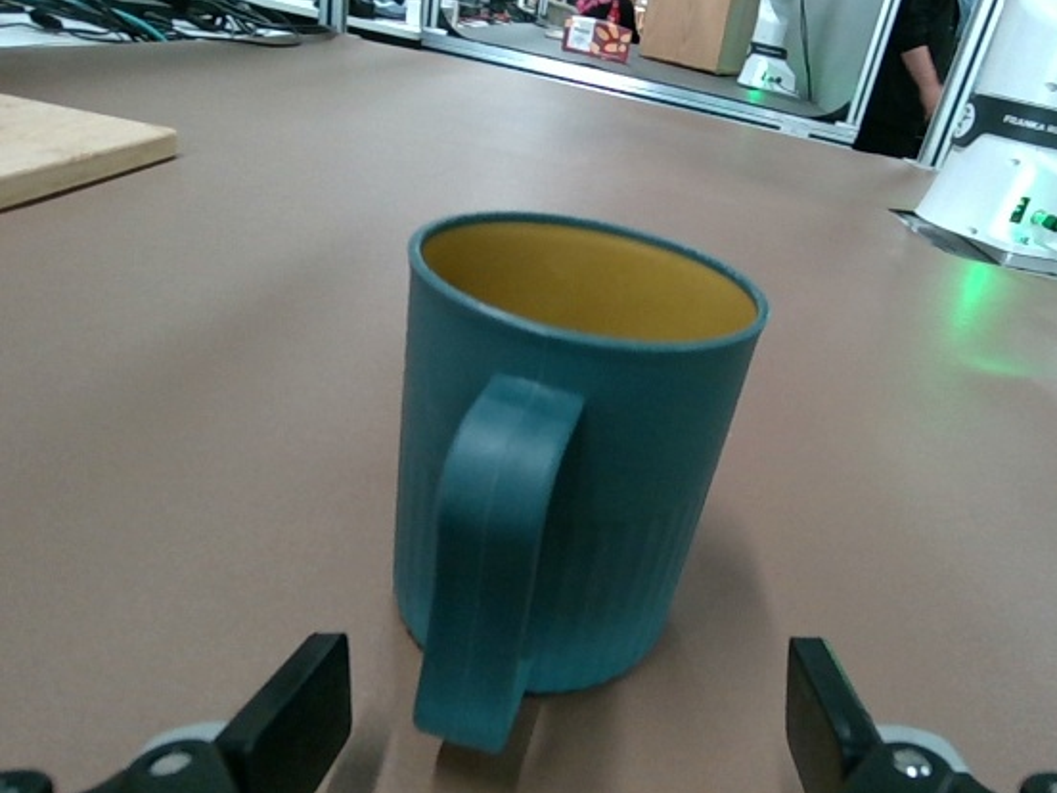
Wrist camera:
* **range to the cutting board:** 41.4cm
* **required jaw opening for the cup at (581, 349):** 7.0cm
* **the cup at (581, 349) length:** 11.5cm
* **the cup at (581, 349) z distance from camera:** 13.0cm
